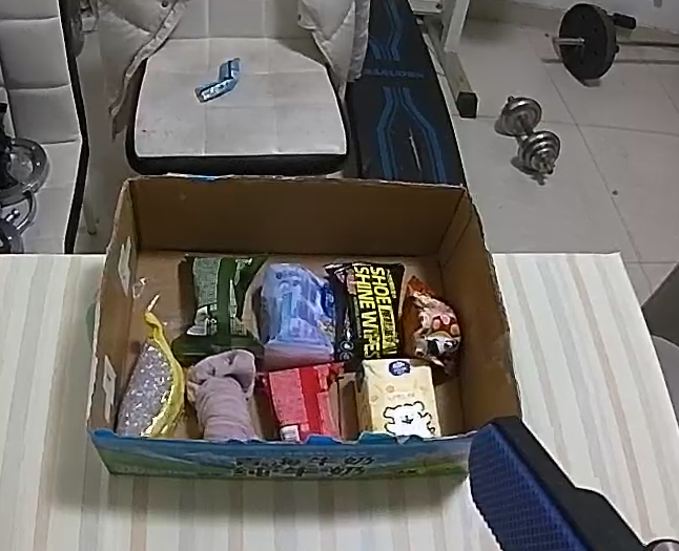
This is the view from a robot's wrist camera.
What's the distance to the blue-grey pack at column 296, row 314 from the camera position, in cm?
Roughly 54.4 centimetres.
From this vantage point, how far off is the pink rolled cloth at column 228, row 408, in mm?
It's 482 millimetres away.
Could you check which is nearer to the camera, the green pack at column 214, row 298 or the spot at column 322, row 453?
That's the spot at column 322, row 453.
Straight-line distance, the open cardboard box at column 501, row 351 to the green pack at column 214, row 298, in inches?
About 9.3 inches apart.
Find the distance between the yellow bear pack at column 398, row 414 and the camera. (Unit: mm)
It's roughly 501 millimetres from the lens.
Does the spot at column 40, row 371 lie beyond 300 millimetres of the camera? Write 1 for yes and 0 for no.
1
